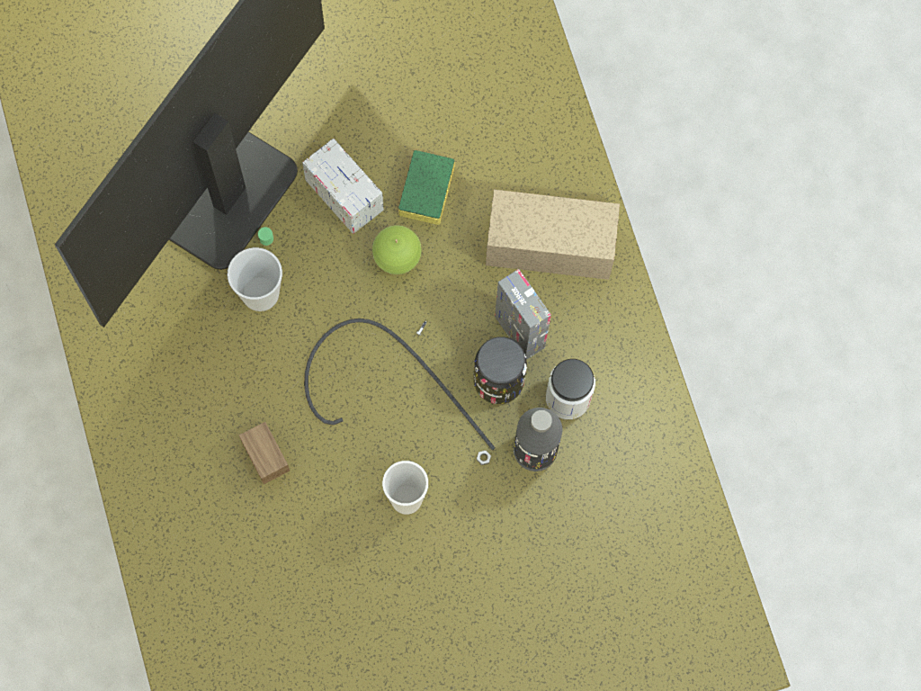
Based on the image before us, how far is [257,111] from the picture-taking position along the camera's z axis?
304.4 centimetres

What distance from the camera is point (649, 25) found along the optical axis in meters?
3.941

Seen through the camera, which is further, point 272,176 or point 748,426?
point 748,426

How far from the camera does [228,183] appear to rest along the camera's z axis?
119.24 inches

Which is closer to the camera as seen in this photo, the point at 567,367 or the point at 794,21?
the point at 567,367

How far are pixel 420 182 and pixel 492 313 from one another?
0.239m

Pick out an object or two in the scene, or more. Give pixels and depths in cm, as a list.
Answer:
- sponge (426, 187): 309.8 cm
- cup (406, 486): 299.1 cm

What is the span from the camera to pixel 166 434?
301.5cm

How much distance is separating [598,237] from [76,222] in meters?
0.824

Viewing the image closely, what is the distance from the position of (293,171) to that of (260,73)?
0.730ft

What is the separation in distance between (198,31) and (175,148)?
0.464 meters

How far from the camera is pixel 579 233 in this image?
9.881 feet

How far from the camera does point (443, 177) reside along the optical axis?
122.18 inches

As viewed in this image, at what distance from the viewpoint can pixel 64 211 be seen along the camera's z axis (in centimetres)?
311.6

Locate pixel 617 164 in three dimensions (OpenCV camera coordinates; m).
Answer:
(0.309, -0.357, 3.855)

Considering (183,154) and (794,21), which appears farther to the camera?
(794,21)

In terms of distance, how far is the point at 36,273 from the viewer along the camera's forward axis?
3778mm

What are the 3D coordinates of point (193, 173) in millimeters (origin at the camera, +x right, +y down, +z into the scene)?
(-401, -259, 2938)
